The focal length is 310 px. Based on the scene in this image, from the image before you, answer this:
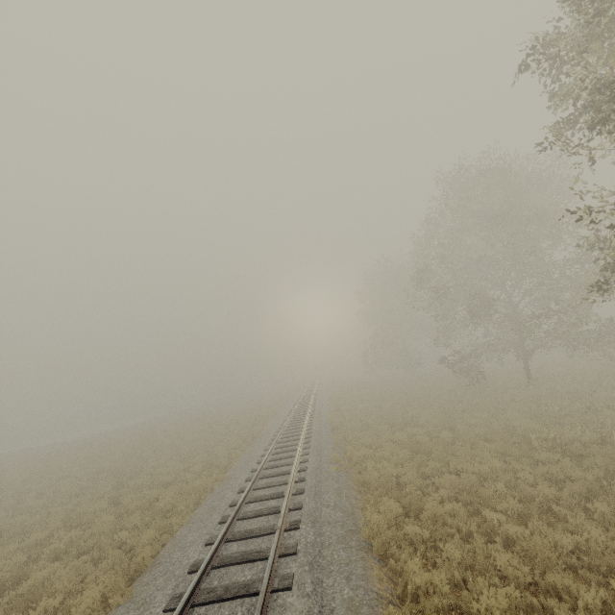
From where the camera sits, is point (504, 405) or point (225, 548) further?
point (504, 405)

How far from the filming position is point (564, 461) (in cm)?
924

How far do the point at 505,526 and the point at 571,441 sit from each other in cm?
687

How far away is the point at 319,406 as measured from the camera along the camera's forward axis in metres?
29.5

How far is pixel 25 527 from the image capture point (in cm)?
1301

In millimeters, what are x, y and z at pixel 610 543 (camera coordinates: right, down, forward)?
(6047, 4705, 6133)

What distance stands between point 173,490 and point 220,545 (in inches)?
284

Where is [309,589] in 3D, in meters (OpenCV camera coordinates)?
(0.05, 5.36, 5.84)

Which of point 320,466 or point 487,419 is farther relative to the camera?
point 487,419

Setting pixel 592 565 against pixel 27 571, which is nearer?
pixel 592 565

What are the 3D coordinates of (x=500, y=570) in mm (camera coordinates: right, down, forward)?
(3879, 5292, 6191)

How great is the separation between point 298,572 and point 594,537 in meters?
5.91

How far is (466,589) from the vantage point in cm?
599

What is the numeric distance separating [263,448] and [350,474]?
682 centimetres

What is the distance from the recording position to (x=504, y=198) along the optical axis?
74.1 feet

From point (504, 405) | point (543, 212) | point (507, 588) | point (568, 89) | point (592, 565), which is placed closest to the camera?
point (507, 588)

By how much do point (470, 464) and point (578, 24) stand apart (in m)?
12.5

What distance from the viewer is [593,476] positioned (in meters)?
8.65

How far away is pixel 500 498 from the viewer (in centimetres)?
855

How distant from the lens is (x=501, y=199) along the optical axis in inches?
799

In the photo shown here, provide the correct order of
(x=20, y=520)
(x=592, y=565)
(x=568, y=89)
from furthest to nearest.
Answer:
(x=20, y=520) > (x=568, y=89) > (x=592, y=565)
